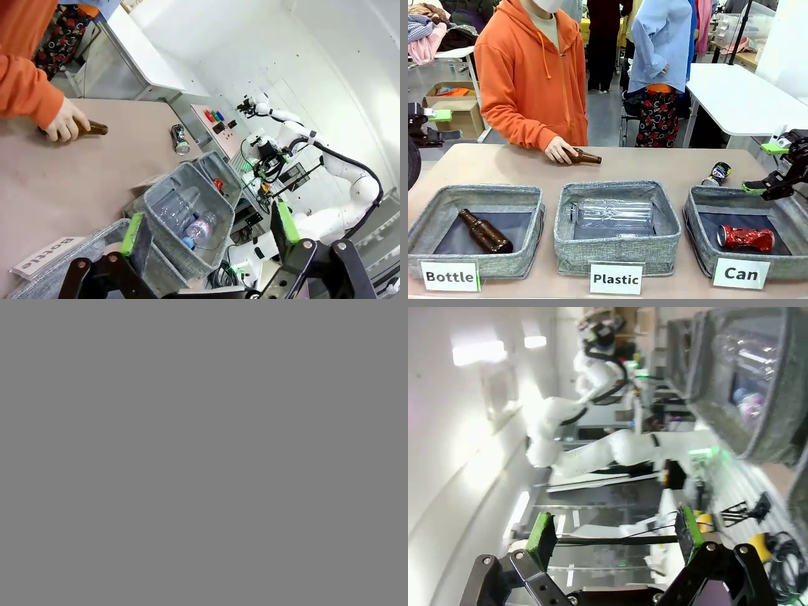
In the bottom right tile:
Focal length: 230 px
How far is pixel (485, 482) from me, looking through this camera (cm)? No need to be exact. Pixel (485, 482) sits about 235 cm away.
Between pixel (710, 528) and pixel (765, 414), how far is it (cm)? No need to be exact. Somewhere around 70 cm.
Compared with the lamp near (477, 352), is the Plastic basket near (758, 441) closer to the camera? Yes.
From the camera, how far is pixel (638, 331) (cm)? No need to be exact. I'd say 189 cm.
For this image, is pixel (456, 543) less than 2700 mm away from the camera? Yes.
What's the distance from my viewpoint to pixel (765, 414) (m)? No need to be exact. Around 0.21 m.
